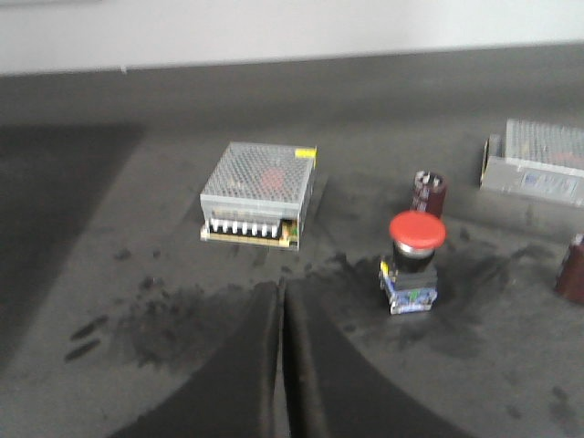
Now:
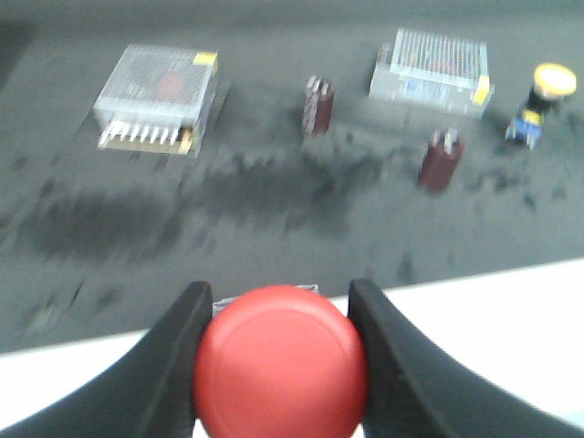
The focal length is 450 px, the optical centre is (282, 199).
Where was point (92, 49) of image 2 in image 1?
[195, 146]
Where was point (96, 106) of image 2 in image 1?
[198, 201]
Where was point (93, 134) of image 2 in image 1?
[195, 227]
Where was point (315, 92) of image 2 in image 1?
[424, 188]
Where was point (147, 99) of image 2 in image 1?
[249, 193]
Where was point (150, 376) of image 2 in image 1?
on the gripper
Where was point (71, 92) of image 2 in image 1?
[175, 186]
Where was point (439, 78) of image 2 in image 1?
[564, 171]
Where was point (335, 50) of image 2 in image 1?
[436, 142]
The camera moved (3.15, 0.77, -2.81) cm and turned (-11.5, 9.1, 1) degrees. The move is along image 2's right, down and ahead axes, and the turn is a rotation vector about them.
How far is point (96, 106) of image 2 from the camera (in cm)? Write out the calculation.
In image 1: (198, 201)
Lens distortion: small
Without the rotation = (198, 201) rotated by (11.5, -9.1, -1) degrees = (118, 110)
Parallax in x = 118 - 96 = 22 px
Pixels from centre = 118 - 282 = -164 px
Depth = (focal length × move right - pixels from centre × move ahead) / parallax = (450 × 3.15 - (-164) × (-2.81)) / 22 = (1417.5 - 460.84) / 22 = 956.66 / 22 = 43.5 cm
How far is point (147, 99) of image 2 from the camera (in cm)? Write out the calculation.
In image 1: (249, 193)
Lens distortion: small
Without the rotation = (249, 193) rotated by (11.5, -9.1, -1) degrees = (173, 101)
Parallax in x = 173 - 147 = 26 px
Pixels from centre = 173 - 282 = -109 px
Depth = (focal length × move right - pixels from centre × move ahead) / parallax = (450 × 3.15 - (-109) × (-2.81)) / 26 = (1417.5 - 306.29) / 26 = 1111.21 / 26 = 42.7 cm
